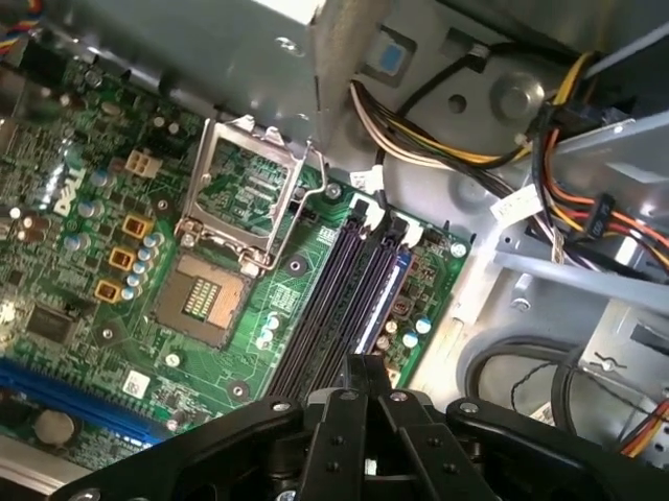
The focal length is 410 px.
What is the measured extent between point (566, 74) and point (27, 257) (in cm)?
30.0

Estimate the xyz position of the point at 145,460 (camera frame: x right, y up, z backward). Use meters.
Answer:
(-0.039, -0.042, -0.083)

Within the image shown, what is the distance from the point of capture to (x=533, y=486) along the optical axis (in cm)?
9.2

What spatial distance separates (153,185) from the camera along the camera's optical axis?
0.688ft

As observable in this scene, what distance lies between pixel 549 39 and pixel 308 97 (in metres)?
0.155

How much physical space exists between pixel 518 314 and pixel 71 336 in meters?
0.245

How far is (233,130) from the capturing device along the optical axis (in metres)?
0.184

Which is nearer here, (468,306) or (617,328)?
(617,328)

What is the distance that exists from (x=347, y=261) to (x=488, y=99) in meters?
0.115

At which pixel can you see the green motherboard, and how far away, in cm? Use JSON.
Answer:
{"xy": [106, 303], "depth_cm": 21.5}

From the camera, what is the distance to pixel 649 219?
0.202 m

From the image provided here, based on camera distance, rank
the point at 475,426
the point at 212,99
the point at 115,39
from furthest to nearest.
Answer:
the point at 212,99 > the point at 115,39 > the point at 475,426

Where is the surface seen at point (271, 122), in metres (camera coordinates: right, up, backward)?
(-0.029, 0.059, -0.184)

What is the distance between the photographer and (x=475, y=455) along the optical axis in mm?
103

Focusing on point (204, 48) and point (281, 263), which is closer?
point (204, 48)

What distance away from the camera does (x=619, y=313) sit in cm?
17.8

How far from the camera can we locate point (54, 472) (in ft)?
0.699

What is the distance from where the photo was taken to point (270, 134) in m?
0.181

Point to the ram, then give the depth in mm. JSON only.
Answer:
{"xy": [382, 303], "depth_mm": 208}
